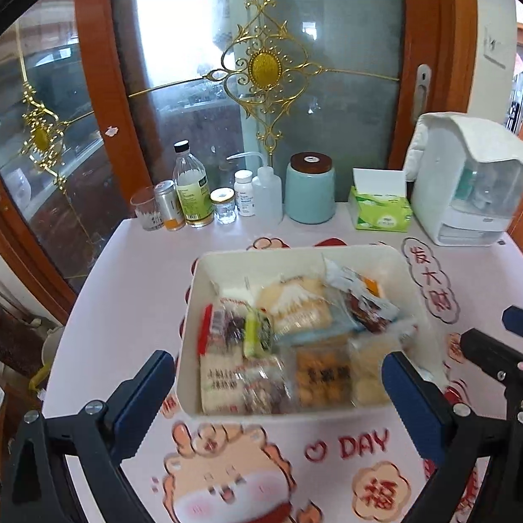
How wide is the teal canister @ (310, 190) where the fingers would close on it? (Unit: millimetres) My estimate is 104 millimetres.
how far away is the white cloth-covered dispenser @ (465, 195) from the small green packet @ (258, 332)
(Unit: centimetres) approx 48.2 centimetres
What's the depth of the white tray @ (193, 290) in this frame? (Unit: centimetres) Depth: 33.9 centimetres.
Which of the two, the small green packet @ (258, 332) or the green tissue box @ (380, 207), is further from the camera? It's the green tissue box.
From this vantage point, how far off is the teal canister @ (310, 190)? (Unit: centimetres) Approximately 48.6 centimetres.
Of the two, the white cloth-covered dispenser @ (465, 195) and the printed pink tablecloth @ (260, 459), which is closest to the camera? Closer: the printed pink tablecloth
